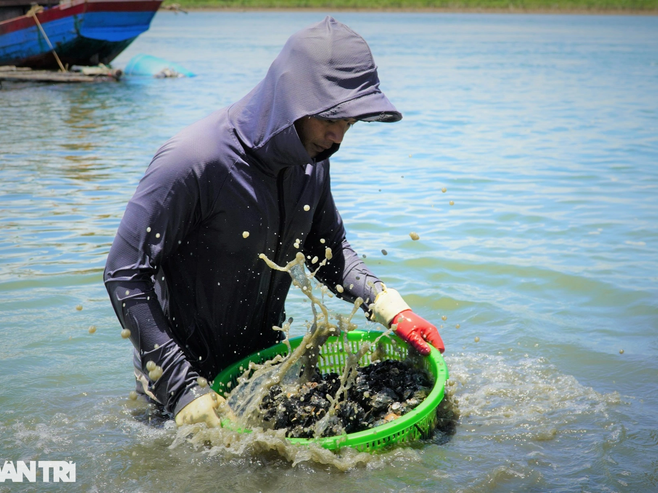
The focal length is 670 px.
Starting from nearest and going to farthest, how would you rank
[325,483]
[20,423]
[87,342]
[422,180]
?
1. [325,483]
2. [20,423]
3. [87,342]
4. [422,180]

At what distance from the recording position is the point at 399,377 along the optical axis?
3219mm

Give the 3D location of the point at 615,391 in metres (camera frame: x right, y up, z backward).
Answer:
(1.67, -0.85, -3.88)

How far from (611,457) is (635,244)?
12.4 feet

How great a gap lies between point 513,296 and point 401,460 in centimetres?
275

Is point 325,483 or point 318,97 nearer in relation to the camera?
point 318,97

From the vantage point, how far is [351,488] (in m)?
2.80

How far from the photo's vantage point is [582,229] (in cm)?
688

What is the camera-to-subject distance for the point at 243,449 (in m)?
2.83

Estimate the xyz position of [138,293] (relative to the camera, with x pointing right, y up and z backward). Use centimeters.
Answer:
(-71, -17, -250)

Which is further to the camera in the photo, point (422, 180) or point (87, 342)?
point (422, 180)

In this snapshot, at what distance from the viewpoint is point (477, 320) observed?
495cm

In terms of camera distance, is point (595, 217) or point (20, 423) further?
point (595, 217)

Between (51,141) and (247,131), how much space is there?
10154mm

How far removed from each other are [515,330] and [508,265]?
1345mm

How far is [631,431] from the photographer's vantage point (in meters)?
3.42

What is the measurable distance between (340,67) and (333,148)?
39 centimetres

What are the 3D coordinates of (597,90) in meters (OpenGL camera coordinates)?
(7.35, 4.28, -18.19)

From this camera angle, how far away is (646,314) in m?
4.96

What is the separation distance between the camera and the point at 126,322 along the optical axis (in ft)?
8.31

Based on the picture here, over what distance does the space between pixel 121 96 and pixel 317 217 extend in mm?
16304

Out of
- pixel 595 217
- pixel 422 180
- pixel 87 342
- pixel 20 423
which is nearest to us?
pixel 20 423

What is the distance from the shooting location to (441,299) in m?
5.29
